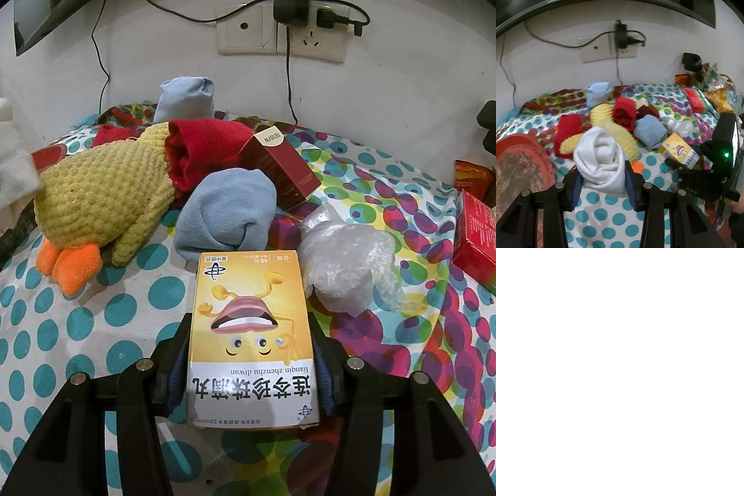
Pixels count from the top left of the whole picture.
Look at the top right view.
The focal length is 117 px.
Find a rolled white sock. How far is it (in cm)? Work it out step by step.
Position in the image: (602, 158)
Edges: (573, 160), (624, 162)
Apparent size = √((624 − 573)² + (162 − 160)²) = 51 px
True size ≈ 4.1 cm
Depth = focal length × true size / apparent size = 117 × 4.1 / 51 = 9.4 cm
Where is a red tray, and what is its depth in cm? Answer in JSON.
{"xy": [510, 171], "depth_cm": 22.8}
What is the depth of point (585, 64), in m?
0.309
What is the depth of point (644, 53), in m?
0.300
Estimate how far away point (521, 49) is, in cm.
21.4
